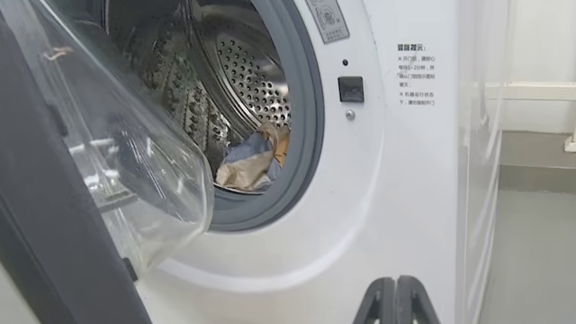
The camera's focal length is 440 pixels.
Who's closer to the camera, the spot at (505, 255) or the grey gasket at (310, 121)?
The grey gasket at (310, 121)
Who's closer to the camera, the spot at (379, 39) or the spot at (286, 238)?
The spot at (379, 39)
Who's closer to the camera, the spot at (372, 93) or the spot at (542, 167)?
The spot at (372, 93)
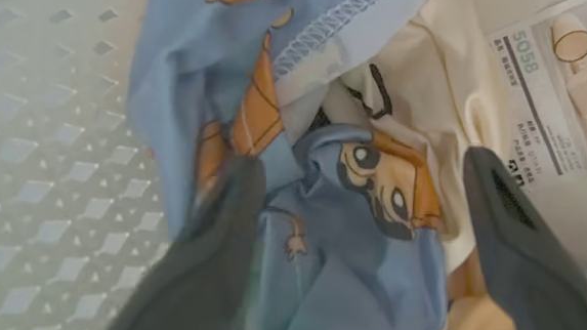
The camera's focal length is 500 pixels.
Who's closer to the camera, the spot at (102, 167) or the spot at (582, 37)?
The spot at (582, 37)
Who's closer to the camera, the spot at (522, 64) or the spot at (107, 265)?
The spot at (522, 64)
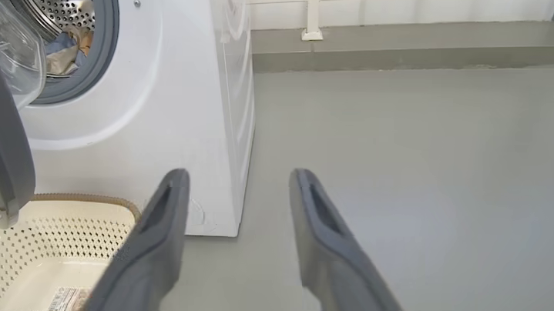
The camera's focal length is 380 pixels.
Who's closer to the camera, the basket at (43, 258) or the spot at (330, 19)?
The basket at (43, 258)
